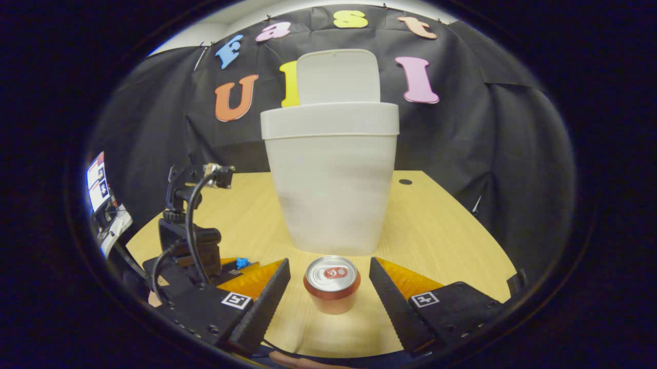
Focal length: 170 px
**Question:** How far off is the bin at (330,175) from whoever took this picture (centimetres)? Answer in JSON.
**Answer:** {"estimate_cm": 22.8}

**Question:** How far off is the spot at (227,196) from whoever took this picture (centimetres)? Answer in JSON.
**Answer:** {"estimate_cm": 57.6}

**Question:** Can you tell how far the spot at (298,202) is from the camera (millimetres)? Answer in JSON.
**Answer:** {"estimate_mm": 259}

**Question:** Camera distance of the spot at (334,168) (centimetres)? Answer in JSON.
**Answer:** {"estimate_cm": 22.3}

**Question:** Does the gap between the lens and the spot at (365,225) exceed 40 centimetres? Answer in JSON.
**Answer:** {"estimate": false}

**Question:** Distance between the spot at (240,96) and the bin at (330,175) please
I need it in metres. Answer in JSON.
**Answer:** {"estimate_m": 0.847}

